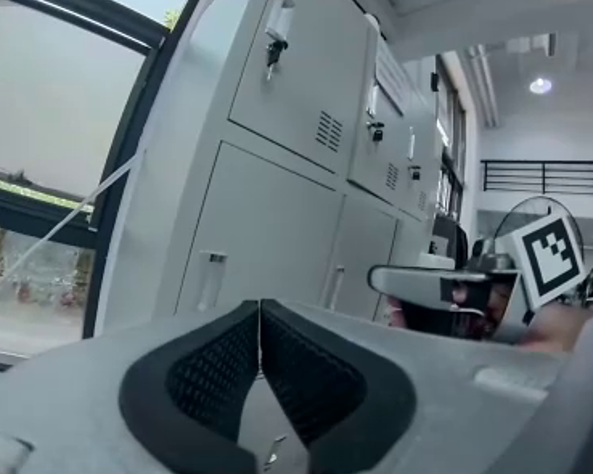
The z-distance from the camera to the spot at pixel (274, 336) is 10.5 cm.
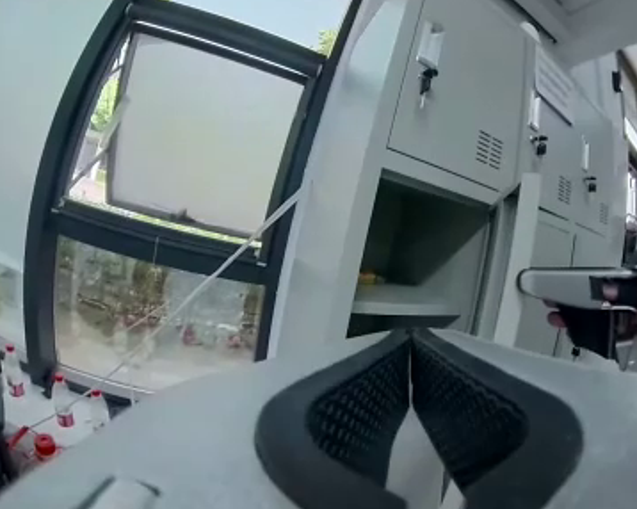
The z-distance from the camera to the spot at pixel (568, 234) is 48.1 cm.
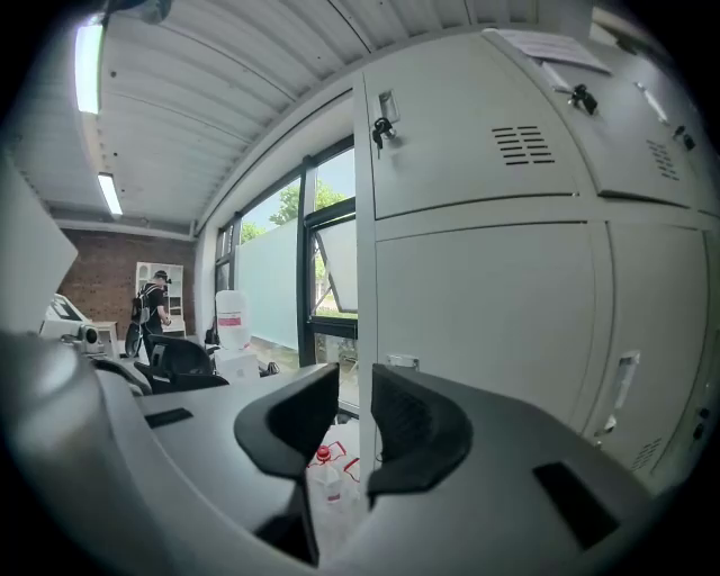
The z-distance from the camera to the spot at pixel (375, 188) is 22.4 cm.
